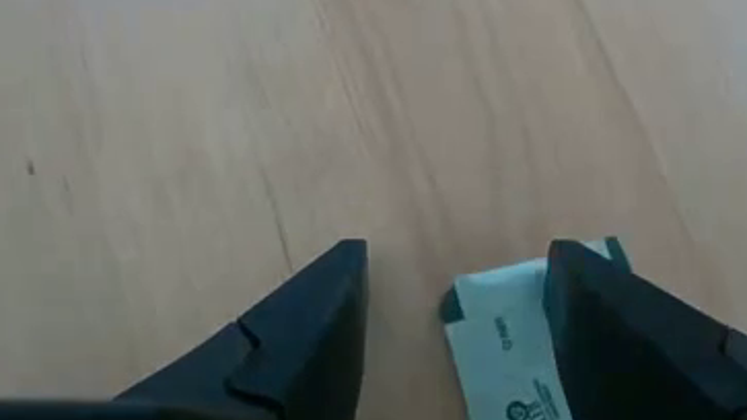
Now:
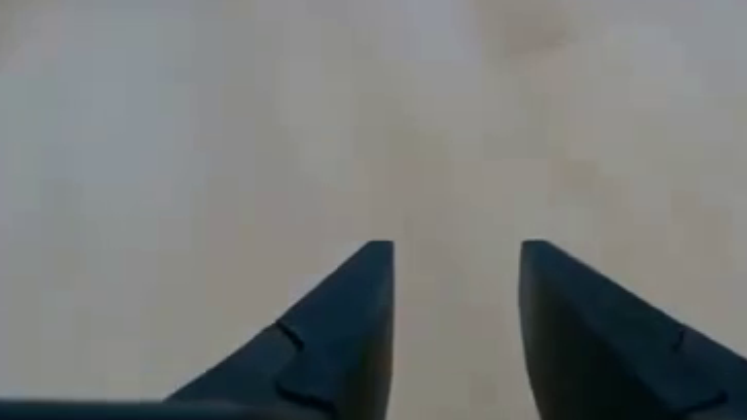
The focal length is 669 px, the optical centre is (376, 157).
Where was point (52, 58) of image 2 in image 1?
out of view
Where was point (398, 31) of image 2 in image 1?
out of view
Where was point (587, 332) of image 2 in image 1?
on the gripper
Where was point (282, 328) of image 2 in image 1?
on the gripper
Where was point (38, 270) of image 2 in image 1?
out of view
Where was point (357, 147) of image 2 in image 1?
out of view
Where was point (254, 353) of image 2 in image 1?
on the gripper
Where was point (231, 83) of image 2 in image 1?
out of view
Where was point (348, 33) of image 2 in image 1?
out of view
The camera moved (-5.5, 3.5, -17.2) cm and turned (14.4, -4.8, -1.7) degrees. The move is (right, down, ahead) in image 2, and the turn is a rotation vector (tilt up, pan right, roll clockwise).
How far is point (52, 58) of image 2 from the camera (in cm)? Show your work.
Match in image 1: out of view, so can't triangulate
Depth by eye ≈ 31.2 cm
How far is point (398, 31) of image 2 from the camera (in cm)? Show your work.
Match in image 1: out of view, so can't triangulate
Depth by eye ≈ 31.8 cm
